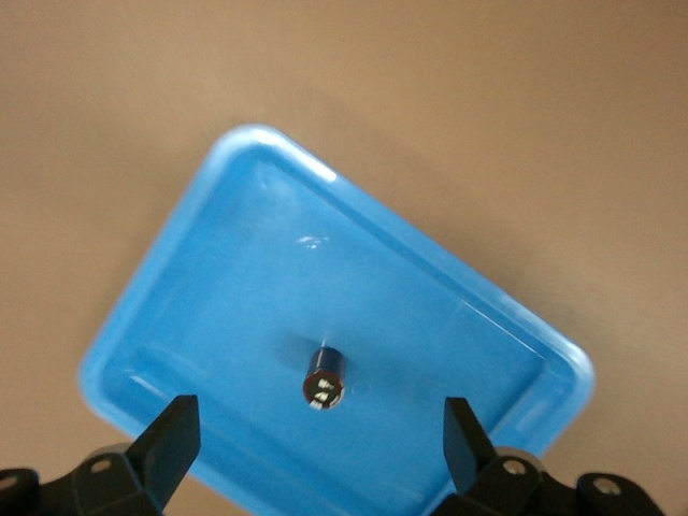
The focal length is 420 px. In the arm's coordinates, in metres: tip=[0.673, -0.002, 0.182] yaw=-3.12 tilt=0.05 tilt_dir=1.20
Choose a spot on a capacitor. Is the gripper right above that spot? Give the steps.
Capacitor: at (324, 384)
Where the gripper would land: (338, 312)
Error right in the image: about -0.009 m
Error up in the image: about -0.042 m
Image right, in the arm's axes = (cos(yaw), sin(yaw)) = (cos(-3.12), sin(-3.12)) = (-1.000, -0.022)
Image up, in the arm's axes = (-sin(yaw), cos(yaw)) = (0.022, -1.000)
Move = error right * image right + error up * image up = -0.009 * (-1.000, -0.022) + (-0.042) * (0.022, -1.000) = (0.008, 0.042) m
New position = tip + move = (0.673, -0.002) + (0.008, 0.042) = (0.681, 0.040) m
Length of the move = sqrt(0.008^2 + 0.042^2) = 0.043 m
Lined up (within 0.02 m)? 0.043 >= 0.02, so no
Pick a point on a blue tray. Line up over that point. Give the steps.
Blue tray: at (275, 260)
Where the gripper would land: (338, 312)
Error right in the image: about -0.048 m
Error up in the image: about 0.042 m
Image right, in the arm's axes = (cos(yaw), sin(yaw)) = (cos(-3.12), sin(-3.12)) = (-1.000, -0.022)
Image up, in the arm's axes = (-sin(yaw), cos(yaw)) = (0.022, -1.000)
Move = error right * image right + error up * image up = -0.048 * (-1.000, -0.022) + 0.042 * (0.022, -1.000) = (0.049, -0.041) m
New position = tip + move = (0.673, -0.002) + (0.049, -0.041) = (0.722, -0.043) m
Length of the move = sqrt(0.049^2 + (-0.041)^2) = 0.064 m
Lined up to begin with (within 0.02 m)? 0.064 >= 0.02, so no
